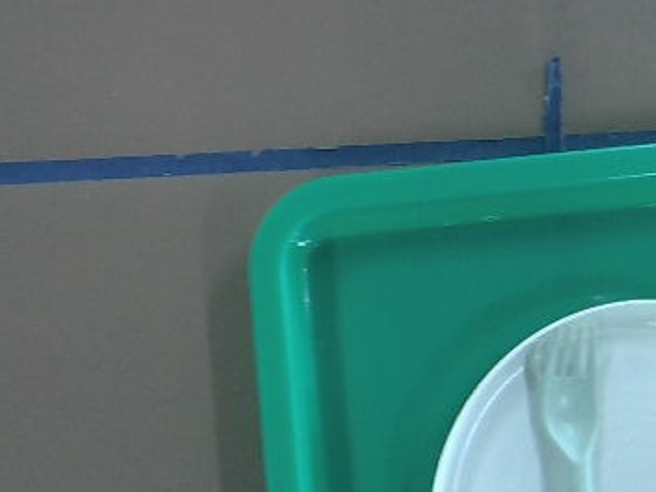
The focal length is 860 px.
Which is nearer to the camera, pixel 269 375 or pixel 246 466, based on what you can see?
pixel 269 375

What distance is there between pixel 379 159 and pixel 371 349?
8.4 centimetres

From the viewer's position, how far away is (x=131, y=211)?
0.376 m

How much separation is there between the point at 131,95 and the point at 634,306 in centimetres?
23.6

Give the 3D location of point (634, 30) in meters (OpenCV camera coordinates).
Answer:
(0.141, -0.099, 0.398)

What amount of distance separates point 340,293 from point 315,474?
76 millimetres

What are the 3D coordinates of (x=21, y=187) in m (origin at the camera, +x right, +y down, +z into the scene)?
(-0.134, -0.026, 0.372)

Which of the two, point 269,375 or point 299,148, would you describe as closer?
point 269,375

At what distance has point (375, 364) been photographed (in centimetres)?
38.1

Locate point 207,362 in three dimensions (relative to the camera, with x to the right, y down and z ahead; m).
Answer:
(-0.052, 0.051, 0.379)

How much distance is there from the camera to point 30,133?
1.221ft

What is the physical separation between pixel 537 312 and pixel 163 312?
0.544 feet

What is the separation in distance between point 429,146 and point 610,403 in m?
0.137

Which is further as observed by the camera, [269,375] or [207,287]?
[207,287]

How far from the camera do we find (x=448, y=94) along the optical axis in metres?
0.390

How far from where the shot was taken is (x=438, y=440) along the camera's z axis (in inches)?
15.09

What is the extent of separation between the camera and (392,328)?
0.382 metres

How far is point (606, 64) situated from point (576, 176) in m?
0.068

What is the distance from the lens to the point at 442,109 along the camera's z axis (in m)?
0.390

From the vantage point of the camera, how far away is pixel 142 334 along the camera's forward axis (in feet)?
1.234

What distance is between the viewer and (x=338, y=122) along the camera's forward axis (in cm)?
38.5
